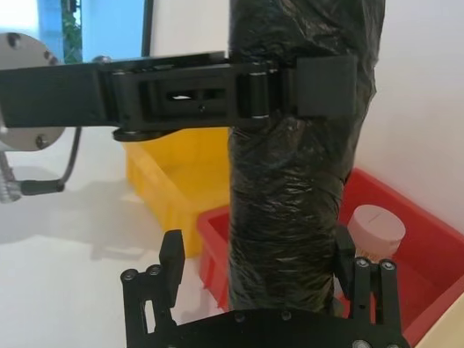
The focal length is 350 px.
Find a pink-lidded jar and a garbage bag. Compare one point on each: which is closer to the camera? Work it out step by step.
Pink-lidded jar: at (376, 230), depth: about 30.9 cm
Garbage bag: at (290, 164), depth: about 12.1 cm
Comparison: 12.1 < 30.9
Closer: garbage bag
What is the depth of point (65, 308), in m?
0.283
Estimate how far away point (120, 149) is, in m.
0.482
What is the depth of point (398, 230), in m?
0.314
